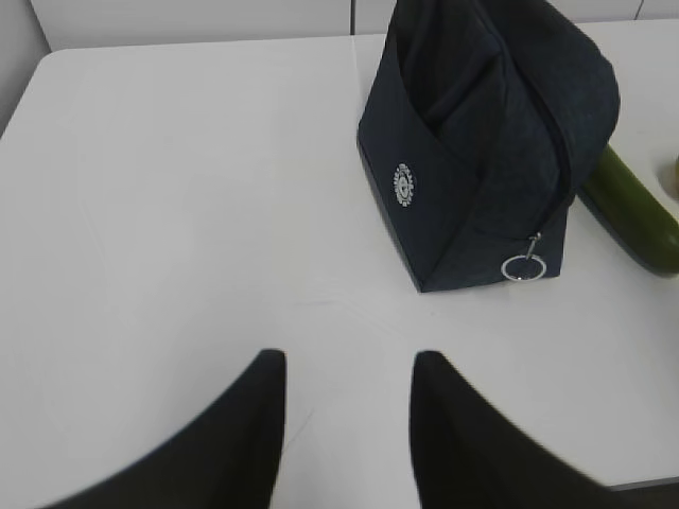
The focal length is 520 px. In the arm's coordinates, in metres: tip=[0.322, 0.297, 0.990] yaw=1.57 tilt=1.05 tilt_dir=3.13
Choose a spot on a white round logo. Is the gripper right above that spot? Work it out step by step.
White round logo: pixel (404, 185)
Spot straight below the gripper: below the image
Error right in the image ≈ 0.046 m
Error up in the image ≈ 0.220 m
Image right, in the arm's axes = (cos(yaw), sin(yaw)) = (cos(1.57), sin(1.57)) = (0.001, 1.000)
Image up, in the arm's axes = (-sin(yaw), cos(yaw)) = (-1.000, 0.001)
Move = error right × image right + error up × image up = 0.046 × (0.001, 1.000) + 0.220 × (-1.000, 0.001) = (-0.220, 0.046) m
New position = tip + move = (0.322, 0.297) + (-0.220, 0.046) = (0.102, 0.343) m
Distance to move = √((-0.220)² + 0.046²) = 0.225 m
Lined up (within 0.02 m)? 0.225 ≥ 0.02, so no
